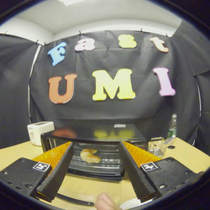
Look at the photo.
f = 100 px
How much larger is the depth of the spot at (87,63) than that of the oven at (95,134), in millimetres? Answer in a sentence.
Depth-wise, the spot at (87,63) exceeds the oven at (95,134) by 539mm.
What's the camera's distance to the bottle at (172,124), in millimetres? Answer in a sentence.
From where the picture was taken, the bottle at (172,124) is about 483mm away.
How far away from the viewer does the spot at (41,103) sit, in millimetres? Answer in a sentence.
The spot at (41,103) is at a depth of 815mm.
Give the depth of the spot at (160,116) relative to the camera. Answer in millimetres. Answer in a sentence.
The depth of the spot at (160,116) is 698mm.
